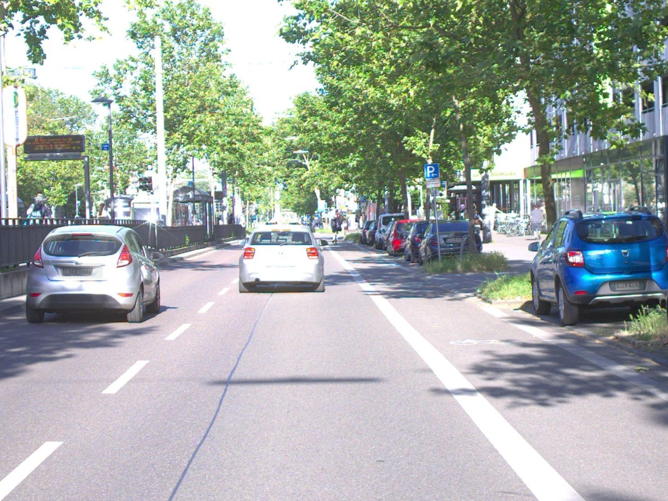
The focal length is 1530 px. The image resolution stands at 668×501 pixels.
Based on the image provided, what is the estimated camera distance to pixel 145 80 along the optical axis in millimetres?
72353

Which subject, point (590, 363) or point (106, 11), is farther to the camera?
point (106, 11)

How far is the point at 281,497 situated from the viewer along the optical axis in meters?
8.49

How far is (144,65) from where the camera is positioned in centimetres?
7127

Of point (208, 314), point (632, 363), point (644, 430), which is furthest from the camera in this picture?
point (208, 314)

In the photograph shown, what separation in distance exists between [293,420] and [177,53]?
59.8 meters

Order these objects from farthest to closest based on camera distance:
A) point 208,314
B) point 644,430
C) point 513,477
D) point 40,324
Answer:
point 208,314
point 40,324
point 644,430
point 513,477

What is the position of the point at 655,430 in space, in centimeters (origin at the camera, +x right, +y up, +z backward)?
(231, -129, -1106)

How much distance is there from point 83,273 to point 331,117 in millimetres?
44560

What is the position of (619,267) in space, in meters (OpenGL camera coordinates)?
(3.91, -0.23, -21.02)

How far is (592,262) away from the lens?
69.4ft

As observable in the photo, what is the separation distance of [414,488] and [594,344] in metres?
10.1

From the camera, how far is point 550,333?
20386 mm

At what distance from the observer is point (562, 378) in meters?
14.5

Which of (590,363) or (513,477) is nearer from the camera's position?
(513,477)

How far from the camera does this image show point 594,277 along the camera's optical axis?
68.9 feet

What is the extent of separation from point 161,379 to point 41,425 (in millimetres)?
3230

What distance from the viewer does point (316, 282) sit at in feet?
103

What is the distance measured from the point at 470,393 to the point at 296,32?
49.5ft

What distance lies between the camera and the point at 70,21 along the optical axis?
3242 cm

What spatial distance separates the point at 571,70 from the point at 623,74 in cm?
89

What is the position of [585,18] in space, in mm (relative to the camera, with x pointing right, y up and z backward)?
(3968, 3644, -24246)

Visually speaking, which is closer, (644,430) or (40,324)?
(644,430)
